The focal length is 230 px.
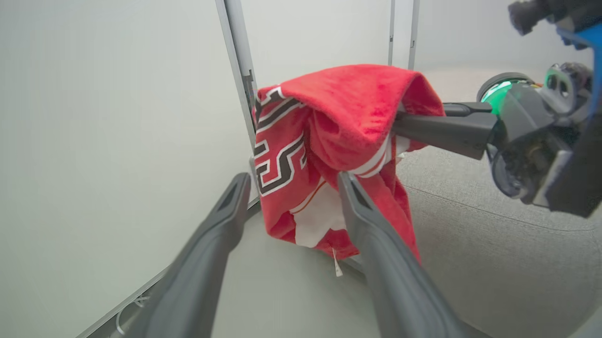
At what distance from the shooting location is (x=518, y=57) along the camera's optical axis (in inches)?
37.91

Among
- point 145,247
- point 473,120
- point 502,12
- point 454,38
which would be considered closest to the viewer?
point 473,120

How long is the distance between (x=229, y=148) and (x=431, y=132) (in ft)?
2.044

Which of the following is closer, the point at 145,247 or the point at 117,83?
the point at 117,83

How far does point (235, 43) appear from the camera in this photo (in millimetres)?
637

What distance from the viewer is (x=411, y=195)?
376 millimetres

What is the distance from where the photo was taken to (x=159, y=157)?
1.776ft

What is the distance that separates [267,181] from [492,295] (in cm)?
39.2

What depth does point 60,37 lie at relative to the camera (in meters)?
0.366

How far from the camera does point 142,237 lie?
21.66 inches

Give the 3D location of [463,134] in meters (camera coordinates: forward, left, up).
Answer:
(0.137, -0.098, 0.017)

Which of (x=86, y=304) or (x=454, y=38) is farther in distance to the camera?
(x=454, y=38)

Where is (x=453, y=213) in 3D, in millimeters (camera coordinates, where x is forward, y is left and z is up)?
(336, -225, -76)

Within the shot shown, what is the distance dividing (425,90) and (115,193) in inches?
23.63

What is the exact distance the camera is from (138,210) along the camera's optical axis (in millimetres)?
530

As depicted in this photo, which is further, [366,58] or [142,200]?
[366,58]

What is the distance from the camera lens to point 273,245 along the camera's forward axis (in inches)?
28.90

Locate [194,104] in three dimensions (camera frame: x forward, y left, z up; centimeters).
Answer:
(57.8, 27.1, 14.7)

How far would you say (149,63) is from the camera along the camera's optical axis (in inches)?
18.96

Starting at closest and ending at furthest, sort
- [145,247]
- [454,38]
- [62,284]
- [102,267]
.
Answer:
[62,284] < [102,267] < [145,247] < [454,38]

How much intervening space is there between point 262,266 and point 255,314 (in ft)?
0.437

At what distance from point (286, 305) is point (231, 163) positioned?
1.380 feet

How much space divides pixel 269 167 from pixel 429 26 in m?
1.397
